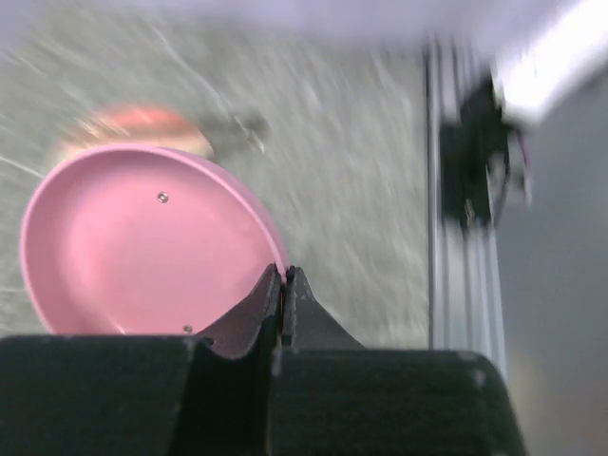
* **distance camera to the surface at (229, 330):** 8.4 centimetres
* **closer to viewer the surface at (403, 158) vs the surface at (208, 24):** The surface at (403, 158)
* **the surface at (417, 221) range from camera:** 55.0 centimetres
